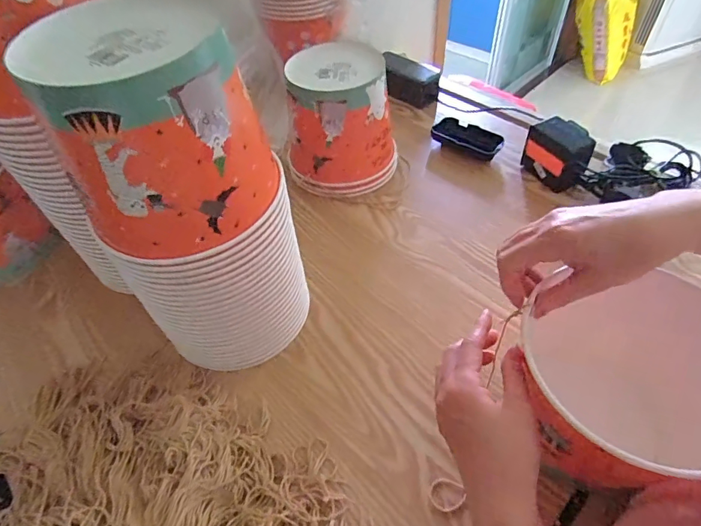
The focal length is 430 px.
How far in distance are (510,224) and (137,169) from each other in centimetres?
46.1

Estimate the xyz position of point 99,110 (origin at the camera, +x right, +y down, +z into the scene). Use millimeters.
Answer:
(-141, -85, 243)

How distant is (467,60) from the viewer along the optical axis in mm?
2411

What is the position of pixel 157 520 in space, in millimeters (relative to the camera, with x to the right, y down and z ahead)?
(-147, 196, 329)

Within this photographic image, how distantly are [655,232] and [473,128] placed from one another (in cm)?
42.6

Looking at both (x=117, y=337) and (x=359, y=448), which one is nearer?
(x=359, y=448)

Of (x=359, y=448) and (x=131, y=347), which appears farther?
(x=131, y=347)

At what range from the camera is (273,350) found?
1.545 feet

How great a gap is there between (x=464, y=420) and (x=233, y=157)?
0.796ft

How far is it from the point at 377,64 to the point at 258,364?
403 millimetres

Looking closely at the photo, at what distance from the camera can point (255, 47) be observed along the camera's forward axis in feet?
2.52

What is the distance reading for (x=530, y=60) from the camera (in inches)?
83.83

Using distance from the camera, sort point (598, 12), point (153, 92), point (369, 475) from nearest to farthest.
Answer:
1. point (153, 92)
2. point (369, 475)
3. point (598, 12)

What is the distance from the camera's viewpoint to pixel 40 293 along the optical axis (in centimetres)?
54.0

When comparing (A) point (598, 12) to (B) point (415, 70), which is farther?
(A) point (598, 12)

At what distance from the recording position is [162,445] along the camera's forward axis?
14.79 inches

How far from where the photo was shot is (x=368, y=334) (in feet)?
1.59

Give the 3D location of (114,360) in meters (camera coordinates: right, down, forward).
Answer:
(-0.261, 0.108, 0.477)

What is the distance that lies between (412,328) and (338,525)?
20.7 centimetres

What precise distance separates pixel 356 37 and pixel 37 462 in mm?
735

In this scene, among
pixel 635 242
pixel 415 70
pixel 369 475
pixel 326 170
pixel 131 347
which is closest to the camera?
pixel 635 242

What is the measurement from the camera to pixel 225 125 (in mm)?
288

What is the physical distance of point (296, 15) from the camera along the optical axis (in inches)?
28.78
